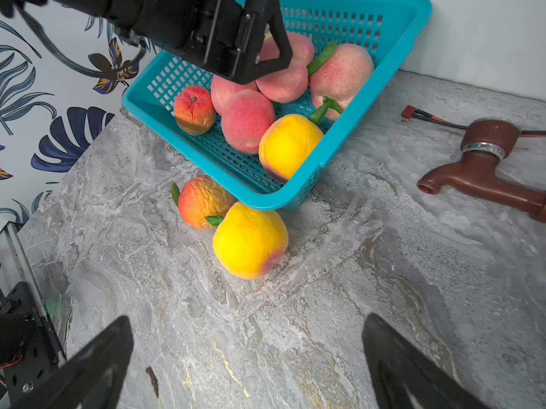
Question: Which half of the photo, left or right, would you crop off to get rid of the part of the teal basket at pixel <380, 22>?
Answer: Right.

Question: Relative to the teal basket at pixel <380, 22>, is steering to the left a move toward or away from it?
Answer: Away from.

